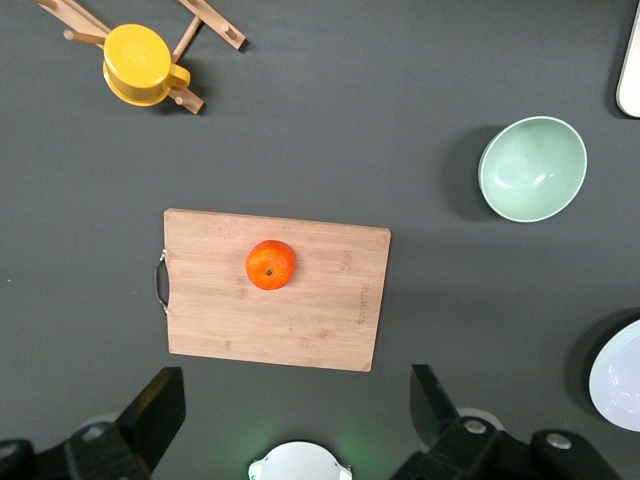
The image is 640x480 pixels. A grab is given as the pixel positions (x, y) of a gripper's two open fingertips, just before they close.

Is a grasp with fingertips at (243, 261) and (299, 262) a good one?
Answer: Yes

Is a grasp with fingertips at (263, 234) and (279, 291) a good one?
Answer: Yes

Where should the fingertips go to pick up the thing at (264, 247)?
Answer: [[243, 250], [298, 275]]

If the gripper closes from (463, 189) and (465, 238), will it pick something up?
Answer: No

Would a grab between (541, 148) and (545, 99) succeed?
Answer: No

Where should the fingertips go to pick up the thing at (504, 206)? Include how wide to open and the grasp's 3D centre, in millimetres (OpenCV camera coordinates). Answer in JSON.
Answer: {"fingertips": [[524, 166], [589, 159]], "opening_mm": 86, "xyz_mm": [313, -109, 514]}

